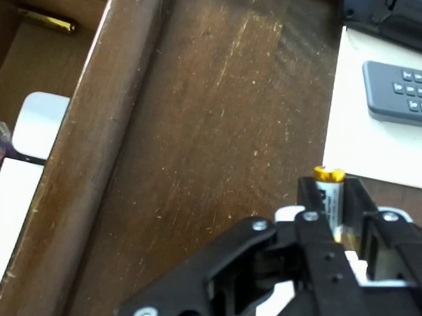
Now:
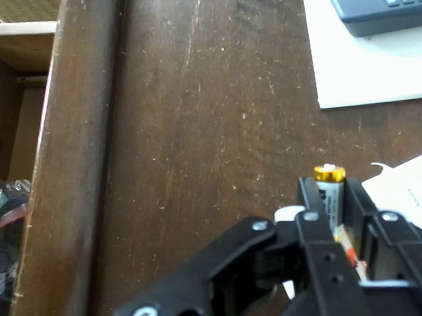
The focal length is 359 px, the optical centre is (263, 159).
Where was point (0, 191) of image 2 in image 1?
out of view
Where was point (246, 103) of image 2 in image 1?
[261, 142]
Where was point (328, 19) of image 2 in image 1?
[354, 92]
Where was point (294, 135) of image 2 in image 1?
[293, 185]
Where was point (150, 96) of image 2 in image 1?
[174, 105]
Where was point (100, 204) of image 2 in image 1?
[102, 198]
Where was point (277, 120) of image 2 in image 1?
[283, 167]
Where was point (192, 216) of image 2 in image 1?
[185, 232]
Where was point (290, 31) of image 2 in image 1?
[317, 86]
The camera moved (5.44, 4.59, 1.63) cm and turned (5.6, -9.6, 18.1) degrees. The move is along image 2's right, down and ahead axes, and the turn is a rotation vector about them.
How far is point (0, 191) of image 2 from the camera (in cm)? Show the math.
Match in image 1: out of view, so can't triangulate
Depth by eye ≈ 32.3 cm
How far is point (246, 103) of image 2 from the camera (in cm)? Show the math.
Match in image 1: (261, 142)
Lens distortion: small
Corrected for the turn = (261, 142) rotated by (-5.6, 9.6, -18.1) degrees = (321, 169)
Parallax in x = 321 − 246 = 75 px
Pixels from centre = 321 − 263 = 58 px
Depth = (focal length × move right − pixels from centre × move ahead) ÷ parallax = (359 × 5.44 − 58 × 1.63) ÷ 75 = (1952.96 − 94.54) ÷ 75 = 1858.42 ÷ 75 = 24.8 cm
